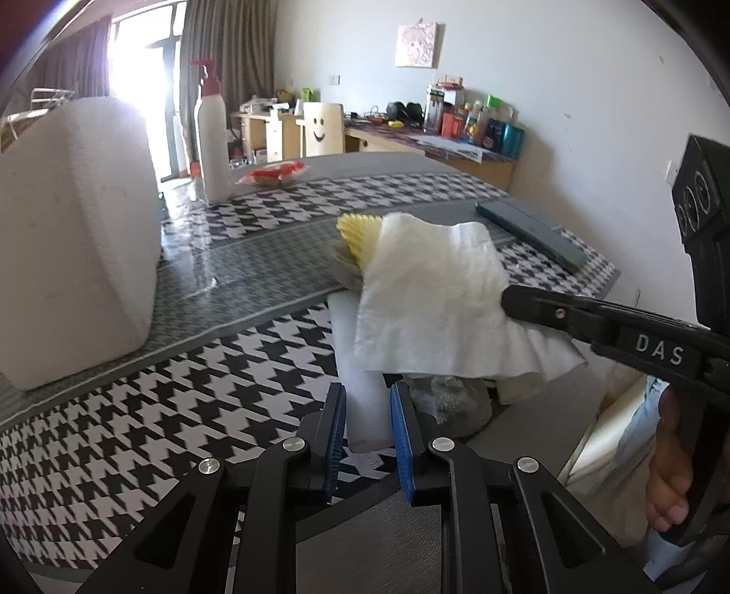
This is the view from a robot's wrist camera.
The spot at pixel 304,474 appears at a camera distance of 6.7 centimetres.
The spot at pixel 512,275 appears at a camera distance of 24.1 centimetres.
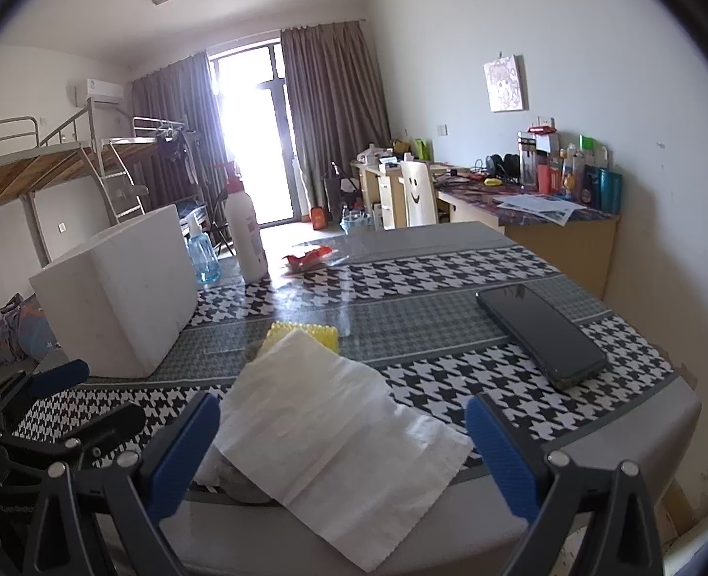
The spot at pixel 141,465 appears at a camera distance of 5.5 centimetres.
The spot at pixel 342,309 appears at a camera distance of 35.6 centimetres.
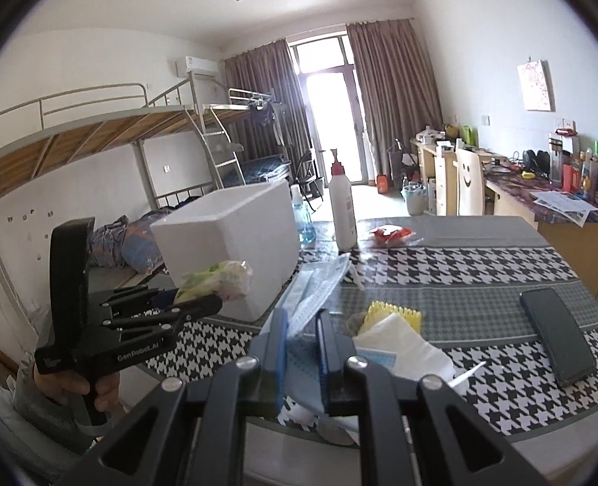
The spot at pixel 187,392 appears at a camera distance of 6.0 centimetres.
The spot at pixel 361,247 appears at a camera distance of 48.1 centimetres.
